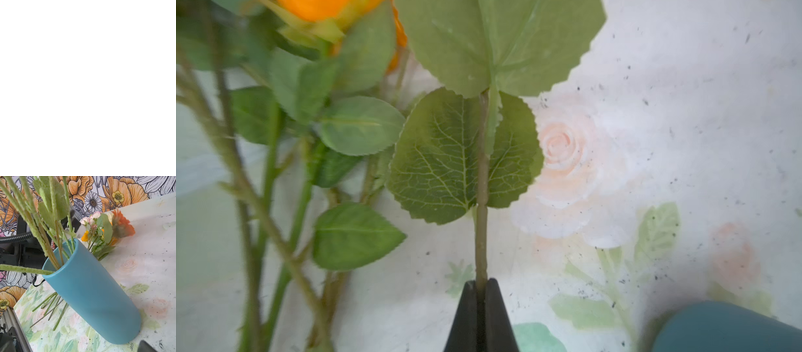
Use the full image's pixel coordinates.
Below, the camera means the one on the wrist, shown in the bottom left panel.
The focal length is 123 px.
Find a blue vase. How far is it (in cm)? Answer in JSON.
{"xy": [93, 290], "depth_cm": 17.2}
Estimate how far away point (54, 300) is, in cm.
50.5
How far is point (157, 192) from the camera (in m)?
0.498
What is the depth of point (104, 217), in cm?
53.8
